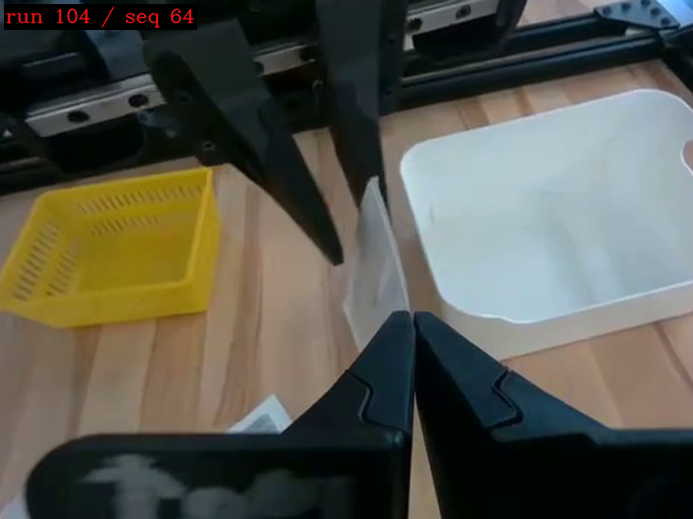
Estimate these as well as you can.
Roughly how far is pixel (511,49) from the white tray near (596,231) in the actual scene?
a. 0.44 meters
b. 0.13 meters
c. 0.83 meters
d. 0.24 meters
d.
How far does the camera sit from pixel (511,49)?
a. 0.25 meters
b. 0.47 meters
b.
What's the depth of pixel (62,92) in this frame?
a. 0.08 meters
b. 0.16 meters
b.
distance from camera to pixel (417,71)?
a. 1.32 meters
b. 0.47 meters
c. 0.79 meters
b.
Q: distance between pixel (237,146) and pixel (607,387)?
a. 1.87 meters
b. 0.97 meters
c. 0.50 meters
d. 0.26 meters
d.
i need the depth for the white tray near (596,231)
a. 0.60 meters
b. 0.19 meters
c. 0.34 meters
c.
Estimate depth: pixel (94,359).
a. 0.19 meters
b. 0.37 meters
b.
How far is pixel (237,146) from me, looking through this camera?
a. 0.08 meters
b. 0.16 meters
b.
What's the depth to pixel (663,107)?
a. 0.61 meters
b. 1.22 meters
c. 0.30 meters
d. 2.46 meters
c.
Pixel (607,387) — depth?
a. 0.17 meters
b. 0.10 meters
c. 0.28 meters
c.
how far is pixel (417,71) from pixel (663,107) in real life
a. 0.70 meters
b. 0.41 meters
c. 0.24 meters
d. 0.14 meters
c.
